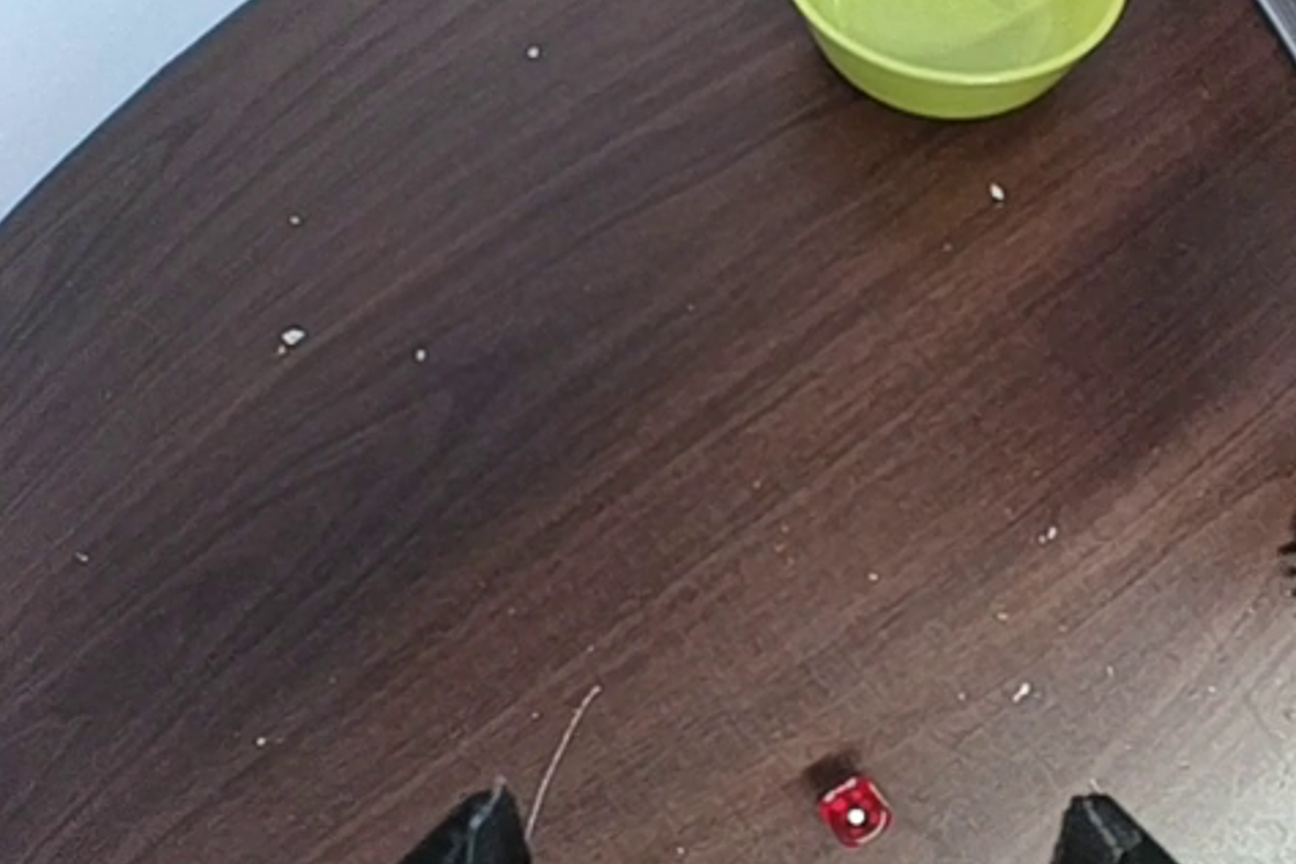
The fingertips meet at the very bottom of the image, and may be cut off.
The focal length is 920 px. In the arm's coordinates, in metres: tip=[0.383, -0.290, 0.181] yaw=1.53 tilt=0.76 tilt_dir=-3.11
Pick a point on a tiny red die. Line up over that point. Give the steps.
Tiny red die: pixel (854, 807)
Where the gripper would land: (826, 747)
Error right in the image ≈ 0.008 m
Error up in the image ≈ -0.018 m
Image right, in the arm's axes = (cos(yaw), sin(yaw)) = (cos(1.53), sin(1.53)) = (0.041, 0.999)
Image up, in the arm's axes = (-sin(yaw), cos(yaw)) = (-0.999, 0.041)
Move = error right × image right + error up × image up = 0.008 × (0.041, 0.999) + (-0.018) × (-0.999, 0.041) = (0.018, 0.007) m
New position = tip + move = (0.383, -0.290) + (0.018, 0.007) = (0.401, -0.283) m
Length of the move = √(0.018² + 0.007²) = 0.019 m
Lined up to begin with (within 0.02 m)? 0.019 < 0.02, so yes
